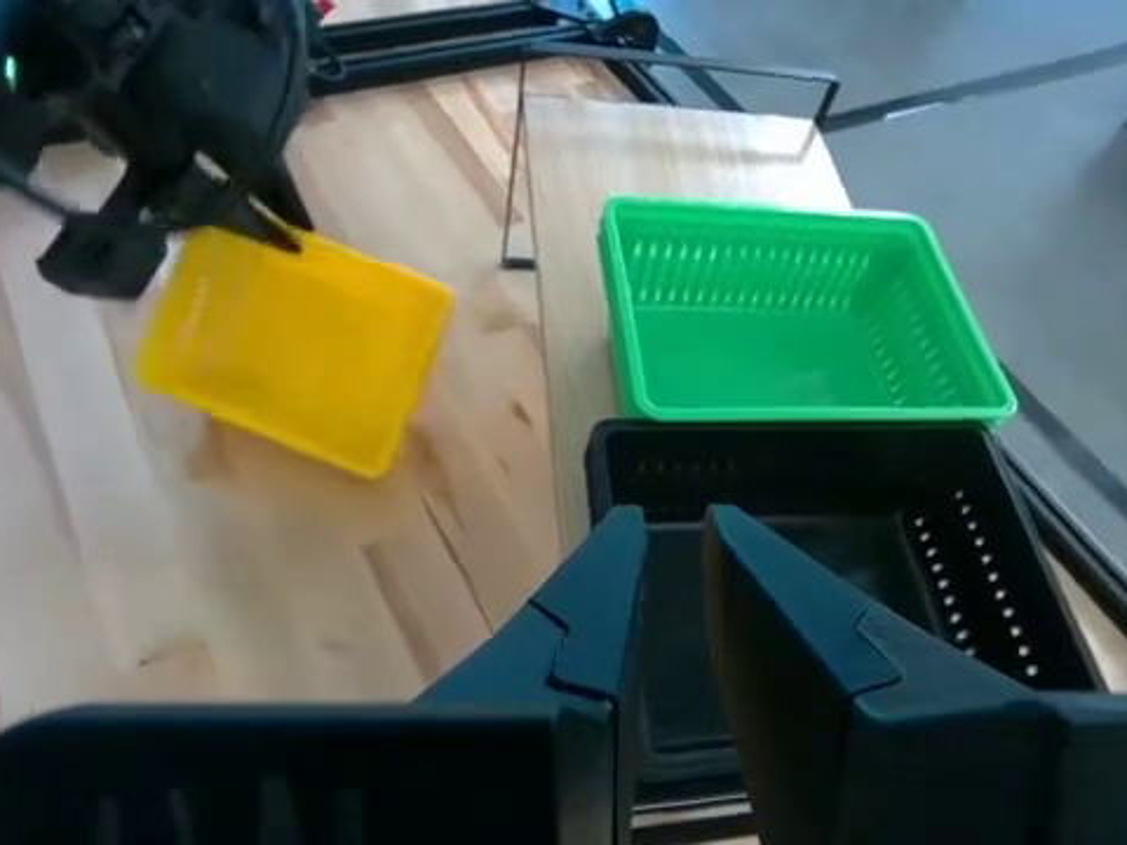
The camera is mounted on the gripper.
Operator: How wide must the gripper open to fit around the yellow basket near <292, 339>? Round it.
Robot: ~15cm.
